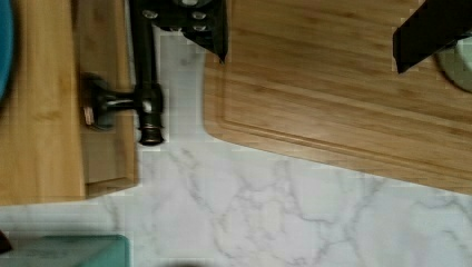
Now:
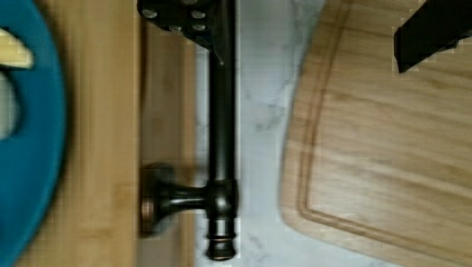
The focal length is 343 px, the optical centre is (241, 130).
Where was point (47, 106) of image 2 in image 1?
[4, 18]
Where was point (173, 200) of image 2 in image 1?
[109, 102]
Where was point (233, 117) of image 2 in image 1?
[154, 38]
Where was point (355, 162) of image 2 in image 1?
[257, 82]
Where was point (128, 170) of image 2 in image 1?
[70, 67]
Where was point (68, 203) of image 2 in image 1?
[23, 94]
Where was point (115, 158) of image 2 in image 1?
[59, 58]
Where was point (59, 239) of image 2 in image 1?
[16, 123]
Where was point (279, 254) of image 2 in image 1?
[204, 162]
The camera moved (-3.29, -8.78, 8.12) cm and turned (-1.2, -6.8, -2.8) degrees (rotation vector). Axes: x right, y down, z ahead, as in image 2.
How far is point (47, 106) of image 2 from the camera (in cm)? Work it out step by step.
Match in image 1: (4, 18)
Lens distortion: small
Corrected for the turn = (4, 18) rotated by (1.2, 6.8, 2.8) degrees = (64, 8)
Disparity in y = 8 - 106 = -98 px
Pixels from centre = 8 - 130 = -122 px
Depth = (focal length * move down - pixels from centre * move ahead) / disparity = (343 * (-8.78) - (-122) * 8.12) / (-98) = (-3011.54 - (-990.64)) / (-98) = -2020.9 / (-98) = 20.6 cm
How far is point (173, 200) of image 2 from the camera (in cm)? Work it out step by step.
Match in image 1: (109, 102)
Lens distortion: small
Corrected for the turn = (109, 102) rotated by (1.2, 6.8, 2.8) degrees = (155, 91)
Disparity in y = 91 - 200 = -109 px
Pixels from centre = 91 - 130 = -39 px
Depth = (focal length * move down - pixels from centre * move ahead) / disparity = (343 * (-8.78) - (-39) * 8.12) / (-109) = (-3011.54 - (-316.68)) / (-109) = -2694.86 / (-109) = 24.7 cm
